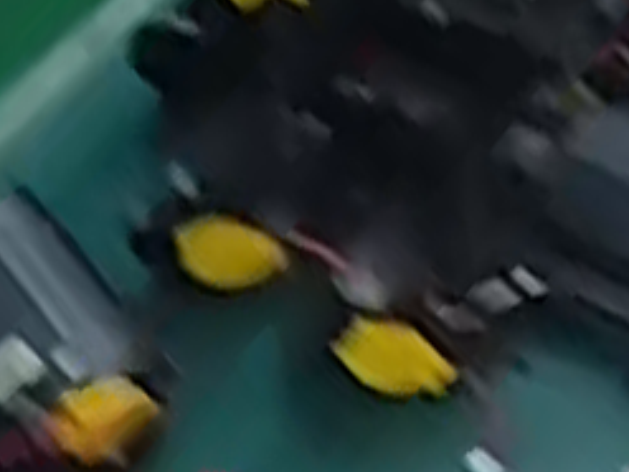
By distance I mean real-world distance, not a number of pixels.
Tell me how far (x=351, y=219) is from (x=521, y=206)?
0.04 metres

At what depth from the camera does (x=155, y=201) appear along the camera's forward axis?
0.46 m

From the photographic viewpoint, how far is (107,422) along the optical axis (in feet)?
1.37

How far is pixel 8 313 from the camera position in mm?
427

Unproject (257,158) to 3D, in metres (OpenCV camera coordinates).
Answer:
(-0.014, -0.019, 0.467)

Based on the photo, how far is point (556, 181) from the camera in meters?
0.47

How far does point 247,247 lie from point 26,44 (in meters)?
0.12

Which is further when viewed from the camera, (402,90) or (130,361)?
(402,90)

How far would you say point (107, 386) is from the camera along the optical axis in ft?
1.38

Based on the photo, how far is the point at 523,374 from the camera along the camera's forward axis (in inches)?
17.98

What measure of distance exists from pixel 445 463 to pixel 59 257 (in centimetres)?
10.1

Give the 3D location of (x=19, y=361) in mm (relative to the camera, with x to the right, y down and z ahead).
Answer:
(-64, 27, 415)

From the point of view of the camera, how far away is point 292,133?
0.47 metres

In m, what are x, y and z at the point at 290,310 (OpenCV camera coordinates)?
(-0.006, 0.018, 0.469)

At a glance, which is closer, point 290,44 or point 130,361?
point 130,361

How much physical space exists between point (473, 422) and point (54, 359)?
10.0 cm

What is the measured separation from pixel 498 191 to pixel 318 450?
8.1cm

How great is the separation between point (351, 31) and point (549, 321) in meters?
0.09

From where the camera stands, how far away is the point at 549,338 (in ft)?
1.53

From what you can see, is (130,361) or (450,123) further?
(450,123)

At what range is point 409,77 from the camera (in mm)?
481
